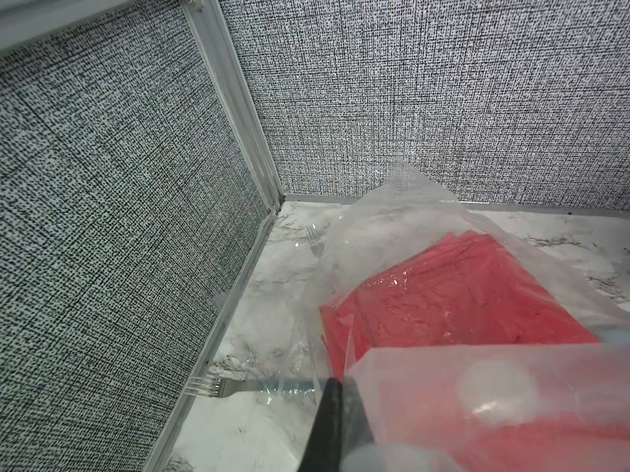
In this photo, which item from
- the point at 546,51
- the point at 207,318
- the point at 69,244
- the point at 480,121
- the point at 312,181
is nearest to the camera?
the point at 69,244

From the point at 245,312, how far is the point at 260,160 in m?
0.307

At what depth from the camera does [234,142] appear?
539 millimetres

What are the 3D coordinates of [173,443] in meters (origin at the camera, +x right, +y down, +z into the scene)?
(-0.192, 0.267, 0.372)

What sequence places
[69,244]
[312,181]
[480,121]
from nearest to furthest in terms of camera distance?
[69,244] → [480,121] → [312,181]

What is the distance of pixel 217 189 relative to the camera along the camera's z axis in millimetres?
512

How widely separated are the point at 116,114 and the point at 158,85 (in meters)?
0.076

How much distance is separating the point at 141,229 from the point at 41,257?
0.103m

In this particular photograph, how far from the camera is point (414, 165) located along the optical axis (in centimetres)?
52.4

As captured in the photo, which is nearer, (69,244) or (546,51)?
(69,244)

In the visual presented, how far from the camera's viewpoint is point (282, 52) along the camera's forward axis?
455 mm

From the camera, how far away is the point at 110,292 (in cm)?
35.9

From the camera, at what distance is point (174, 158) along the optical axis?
1.391ft

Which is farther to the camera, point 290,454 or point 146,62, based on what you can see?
point 146,62

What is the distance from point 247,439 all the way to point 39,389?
0.234m

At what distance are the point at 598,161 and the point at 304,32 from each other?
1.771 feet

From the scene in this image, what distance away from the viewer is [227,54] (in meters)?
0.472

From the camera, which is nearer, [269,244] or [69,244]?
[69,244]

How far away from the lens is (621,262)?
38.0 cm

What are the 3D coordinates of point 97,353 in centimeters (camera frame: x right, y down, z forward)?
(-27.2, 13.9, 35.0)

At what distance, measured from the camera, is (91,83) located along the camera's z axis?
0.326 metres

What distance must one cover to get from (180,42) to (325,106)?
0.242m

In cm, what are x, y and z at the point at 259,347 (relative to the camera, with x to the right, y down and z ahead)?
(-8.4, 16.3, 41.2)
